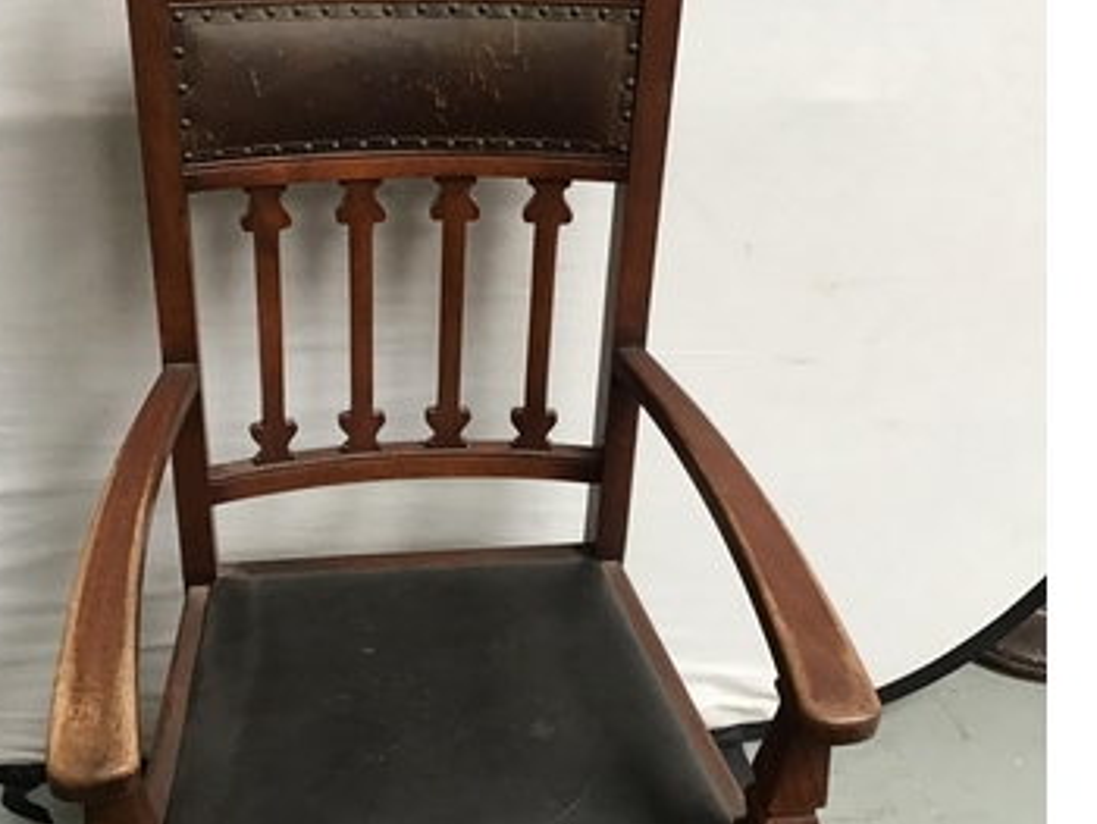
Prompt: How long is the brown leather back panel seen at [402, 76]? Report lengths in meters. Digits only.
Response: 0.436

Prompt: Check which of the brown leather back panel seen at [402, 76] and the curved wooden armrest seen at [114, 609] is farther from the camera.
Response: brown leather back panel

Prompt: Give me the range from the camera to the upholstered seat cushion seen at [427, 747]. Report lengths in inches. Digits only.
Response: 61.1

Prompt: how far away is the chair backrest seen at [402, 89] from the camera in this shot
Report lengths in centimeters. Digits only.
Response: 163.8

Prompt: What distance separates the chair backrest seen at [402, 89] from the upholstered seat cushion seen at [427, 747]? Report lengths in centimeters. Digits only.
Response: 62.8

